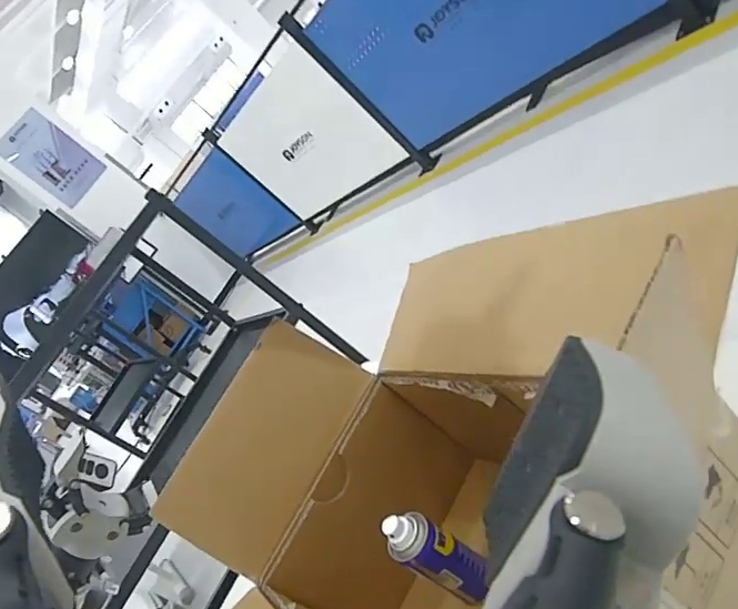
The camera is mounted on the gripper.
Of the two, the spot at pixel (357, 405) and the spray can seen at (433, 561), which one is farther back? The spot at pixel (357, 405)
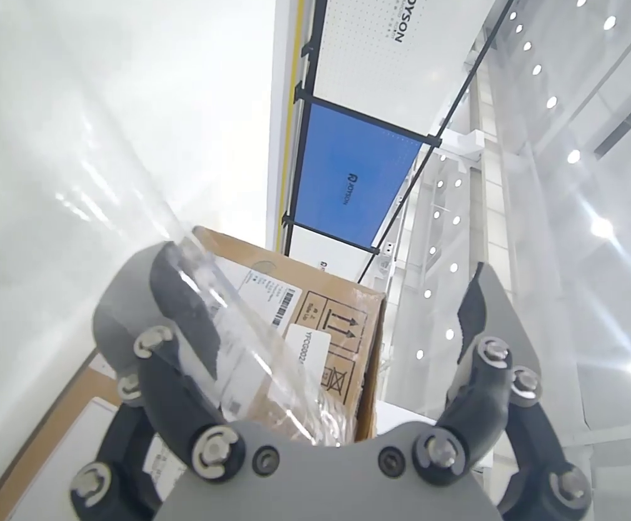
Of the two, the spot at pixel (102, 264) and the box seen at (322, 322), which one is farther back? The box seen at (322, 322)
